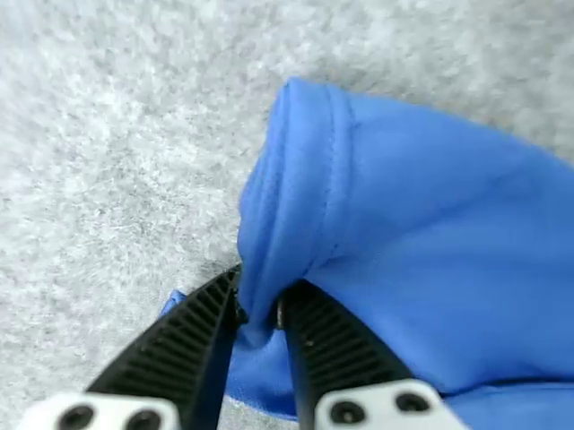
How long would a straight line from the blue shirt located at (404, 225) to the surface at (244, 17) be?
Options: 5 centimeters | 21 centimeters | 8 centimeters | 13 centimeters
8 centimeters

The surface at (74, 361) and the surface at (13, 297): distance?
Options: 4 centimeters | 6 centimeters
4 centimeters

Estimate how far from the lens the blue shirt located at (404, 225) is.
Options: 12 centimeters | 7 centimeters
12 centimeters

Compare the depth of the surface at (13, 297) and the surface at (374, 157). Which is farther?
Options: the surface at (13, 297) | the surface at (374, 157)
the surface at (13, 297)

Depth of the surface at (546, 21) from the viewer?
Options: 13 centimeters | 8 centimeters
13 centimeters

